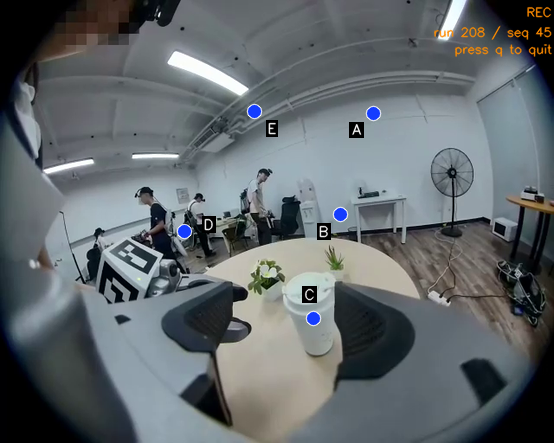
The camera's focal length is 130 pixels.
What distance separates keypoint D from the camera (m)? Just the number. 3.7
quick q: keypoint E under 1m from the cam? no
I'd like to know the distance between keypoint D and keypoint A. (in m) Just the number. 5.7
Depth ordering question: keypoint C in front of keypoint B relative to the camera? yes
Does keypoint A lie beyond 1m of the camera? yes
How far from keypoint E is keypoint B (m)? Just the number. 3.0
